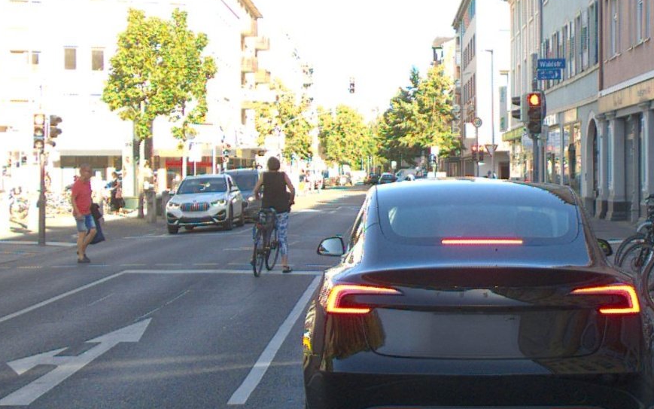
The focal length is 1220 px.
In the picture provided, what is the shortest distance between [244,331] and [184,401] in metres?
3.64

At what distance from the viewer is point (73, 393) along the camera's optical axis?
8.67 m

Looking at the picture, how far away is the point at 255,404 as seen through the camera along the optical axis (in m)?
8.16

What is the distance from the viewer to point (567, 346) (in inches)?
224

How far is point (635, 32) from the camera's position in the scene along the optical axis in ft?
111

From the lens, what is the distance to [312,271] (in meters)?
18.6

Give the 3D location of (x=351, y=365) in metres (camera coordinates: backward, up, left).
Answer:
(-5.90, -0.74, -0.12)

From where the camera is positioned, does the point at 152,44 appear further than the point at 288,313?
Yes

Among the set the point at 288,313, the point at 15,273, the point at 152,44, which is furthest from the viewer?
the point at 152,44

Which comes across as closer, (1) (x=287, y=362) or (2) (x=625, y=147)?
(1) (x=287, y=362)

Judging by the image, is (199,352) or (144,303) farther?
(144,303)

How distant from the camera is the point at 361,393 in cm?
576

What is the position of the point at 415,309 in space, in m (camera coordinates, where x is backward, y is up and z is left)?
(-5.75, -0.47, -0.42)

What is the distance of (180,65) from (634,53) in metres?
17.8

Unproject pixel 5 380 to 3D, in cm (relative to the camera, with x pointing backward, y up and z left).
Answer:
(-935, -124, 238)

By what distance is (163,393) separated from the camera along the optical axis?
8.67m

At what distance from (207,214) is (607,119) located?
1323 centimetres

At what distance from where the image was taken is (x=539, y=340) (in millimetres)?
5676

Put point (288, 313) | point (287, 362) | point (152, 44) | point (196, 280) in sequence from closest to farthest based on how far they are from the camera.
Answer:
point (287, 362)
point (288, 313)
point (196, 280)
point (152, 44)

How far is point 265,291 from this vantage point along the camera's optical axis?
16.0 m

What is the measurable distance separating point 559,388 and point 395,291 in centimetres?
90

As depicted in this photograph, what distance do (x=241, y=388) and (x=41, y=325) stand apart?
482 cm

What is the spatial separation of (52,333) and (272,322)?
2142 millimetres
